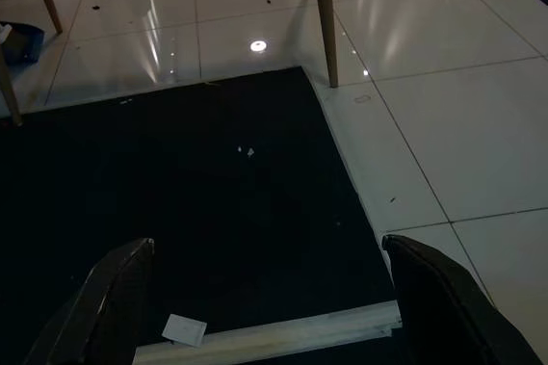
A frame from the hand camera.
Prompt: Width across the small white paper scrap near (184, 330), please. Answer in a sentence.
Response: I'd say 5.2 centimetres.

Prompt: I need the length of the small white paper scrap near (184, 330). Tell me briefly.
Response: Probably 8.6 centimetres.

